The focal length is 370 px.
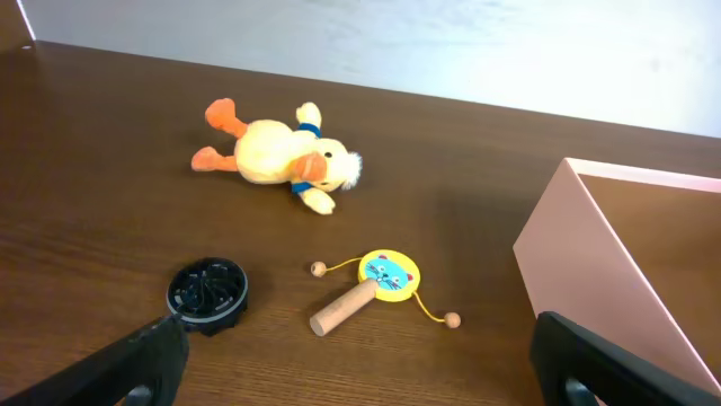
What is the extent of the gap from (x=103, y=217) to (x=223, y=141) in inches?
6.00

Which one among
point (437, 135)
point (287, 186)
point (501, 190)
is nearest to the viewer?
point (287, 186)

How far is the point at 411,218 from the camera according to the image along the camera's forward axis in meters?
0.359

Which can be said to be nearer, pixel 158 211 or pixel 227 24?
pixel 158 211

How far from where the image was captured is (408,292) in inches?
11.04

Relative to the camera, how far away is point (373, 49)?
1.845 ft

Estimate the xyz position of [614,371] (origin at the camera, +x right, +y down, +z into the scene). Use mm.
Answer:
(46, 31, 66)

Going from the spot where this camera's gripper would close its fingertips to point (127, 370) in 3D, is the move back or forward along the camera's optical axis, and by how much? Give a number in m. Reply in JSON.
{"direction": "back", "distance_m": 0.023}

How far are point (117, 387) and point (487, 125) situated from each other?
21.48 inches

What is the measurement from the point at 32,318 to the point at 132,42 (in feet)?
1.650

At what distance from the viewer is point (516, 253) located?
0.335 metres

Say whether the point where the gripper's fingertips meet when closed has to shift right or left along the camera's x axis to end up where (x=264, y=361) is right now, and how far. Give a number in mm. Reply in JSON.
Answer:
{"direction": "left", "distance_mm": 62}

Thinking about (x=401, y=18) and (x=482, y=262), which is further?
(x=401, y=18)

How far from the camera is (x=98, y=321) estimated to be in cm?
24.0

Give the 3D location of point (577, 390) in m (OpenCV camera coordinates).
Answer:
(0.049, 0.042, 0.082)

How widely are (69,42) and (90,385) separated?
2.418 ft

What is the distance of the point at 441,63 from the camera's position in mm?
569

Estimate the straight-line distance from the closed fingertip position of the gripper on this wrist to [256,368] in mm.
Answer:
165

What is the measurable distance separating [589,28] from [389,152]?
361 mm

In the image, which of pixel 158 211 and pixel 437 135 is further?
pixel 437 135

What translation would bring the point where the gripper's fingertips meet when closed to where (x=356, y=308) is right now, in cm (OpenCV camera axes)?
(-0.3, 4.1, 16.7)

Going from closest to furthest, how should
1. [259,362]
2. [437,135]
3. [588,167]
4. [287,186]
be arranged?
[259,362] → [588,167] → [287,186] → [437,135]

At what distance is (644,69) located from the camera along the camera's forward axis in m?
0.552

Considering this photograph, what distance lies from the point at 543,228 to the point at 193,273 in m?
0.268

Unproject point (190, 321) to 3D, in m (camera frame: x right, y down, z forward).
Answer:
(-0.107, 0.074, 0.228)

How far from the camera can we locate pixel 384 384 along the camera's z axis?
23.2 cm

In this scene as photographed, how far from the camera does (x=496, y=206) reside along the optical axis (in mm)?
391
